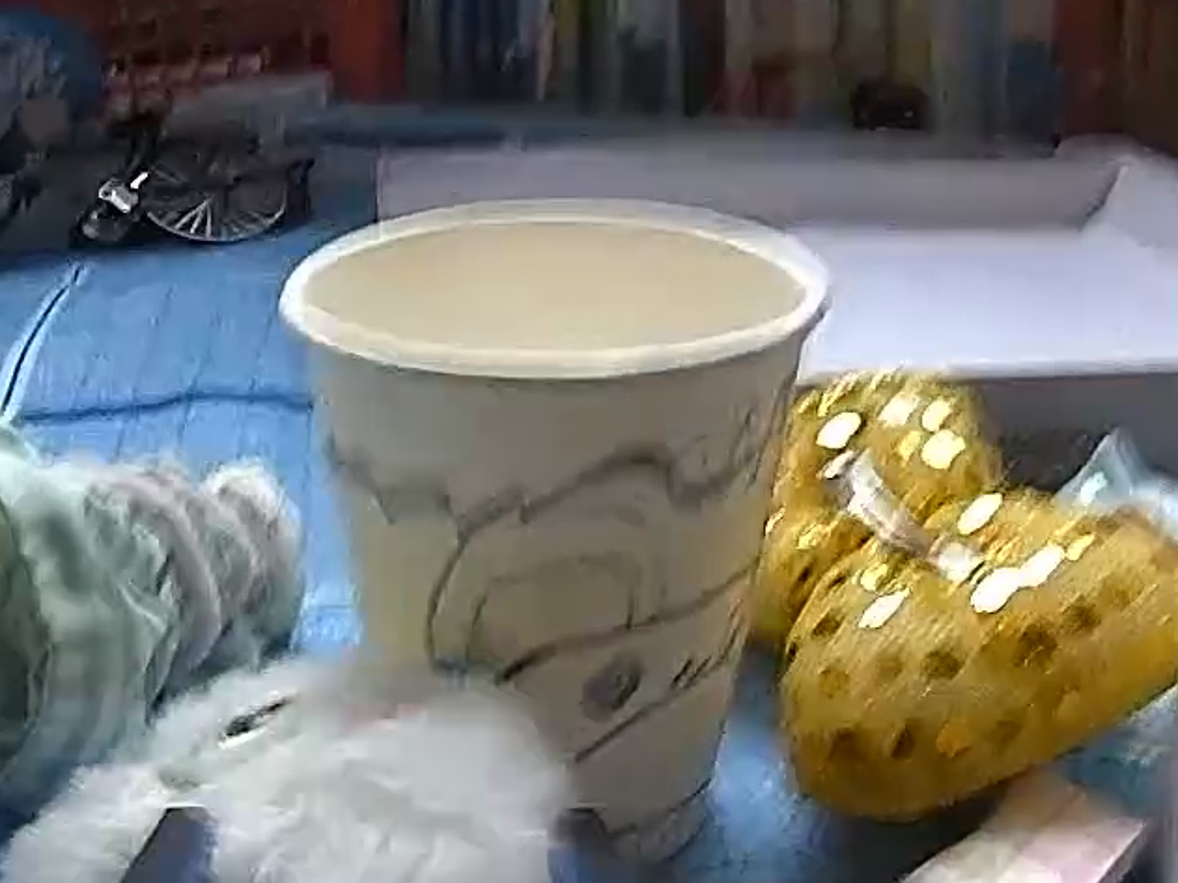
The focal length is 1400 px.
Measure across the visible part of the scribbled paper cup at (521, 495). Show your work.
Actual size ~ 6.3 cm
Endpoints: (320, 446), (759, 554)
Size in the image = sqrt((759 - 320)**2 + (554 - 446)**2) = 452 px
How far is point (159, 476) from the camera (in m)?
0.239
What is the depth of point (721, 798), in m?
0.226
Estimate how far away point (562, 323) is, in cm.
22.8
